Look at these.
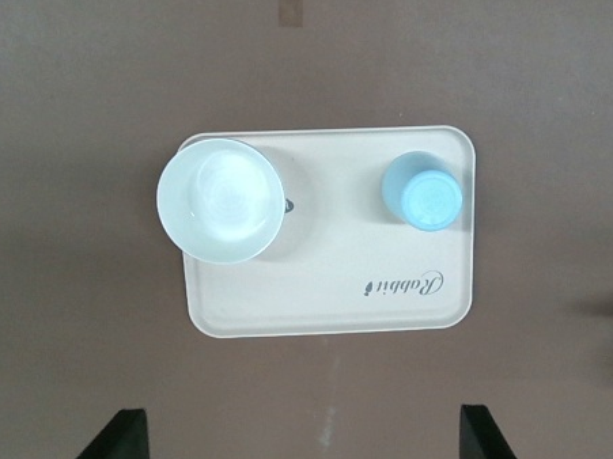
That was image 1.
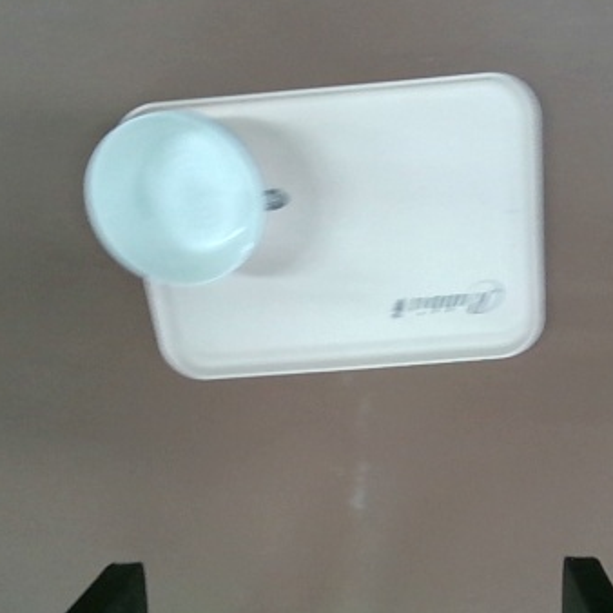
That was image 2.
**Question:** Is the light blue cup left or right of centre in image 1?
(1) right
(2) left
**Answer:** 1

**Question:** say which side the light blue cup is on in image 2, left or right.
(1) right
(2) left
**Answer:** 2

